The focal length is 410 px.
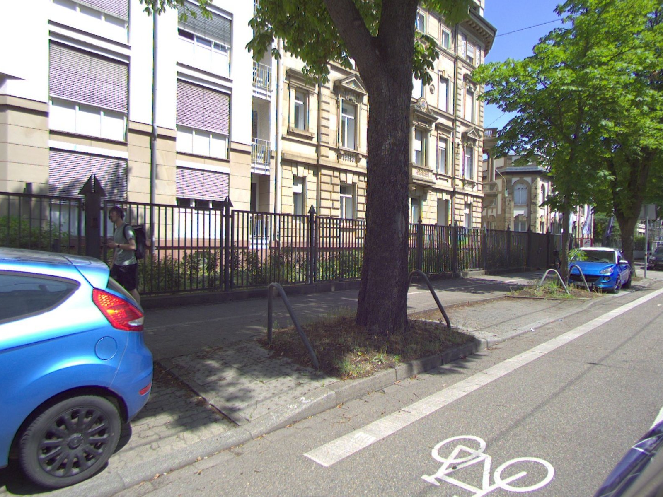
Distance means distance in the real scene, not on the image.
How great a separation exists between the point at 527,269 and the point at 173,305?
1835 centimetres

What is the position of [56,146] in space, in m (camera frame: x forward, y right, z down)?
(11.46, -7.90, -2.82)

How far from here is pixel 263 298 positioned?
9.18 meters

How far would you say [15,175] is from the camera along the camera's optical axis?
10.8 metres

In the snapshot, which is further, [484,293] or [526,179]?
[526,179]

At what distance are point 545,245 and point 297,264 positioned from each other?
58.1ft

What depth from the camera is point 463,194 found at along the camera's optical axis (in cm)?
2830

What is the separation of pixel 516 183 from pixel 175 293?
124 feet

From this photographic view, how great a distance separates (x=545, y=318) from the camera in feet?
28.5

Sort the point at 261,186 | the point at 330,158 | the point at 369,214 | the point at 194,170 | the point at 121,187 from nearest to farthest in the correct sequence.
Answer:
the point at 369,214, the point at 121,187, the point at 194,170, the point at 261,186, the point at 330,158

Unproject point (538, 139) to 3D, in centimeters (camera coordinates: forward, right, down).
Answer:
(1372, 676, -343)

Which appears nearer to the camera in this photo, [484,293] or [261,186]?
[484,293]

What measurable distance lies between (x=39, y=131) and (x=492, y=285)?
46.7 feet

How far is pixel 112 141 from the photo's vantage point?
41.1 ft

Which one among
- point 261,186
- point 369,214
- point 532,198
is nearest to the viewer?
point 369,214

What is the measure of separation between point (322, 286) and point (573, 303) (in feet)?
21.2

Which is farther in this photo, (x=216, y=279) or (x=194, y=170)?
(x=194, y=170)

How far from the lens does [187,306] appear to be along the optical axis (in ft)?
26.1

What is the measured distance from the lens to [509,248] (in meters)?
19.8

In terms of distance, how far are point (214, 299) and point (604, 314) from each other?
28.2 ft

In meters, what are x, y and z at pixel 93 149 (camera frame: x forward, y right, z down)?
(12.16, -7.21, -2.88)

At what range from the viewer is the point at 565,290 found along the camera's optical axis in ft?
39.2

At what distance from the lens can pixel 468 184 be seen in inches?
1144
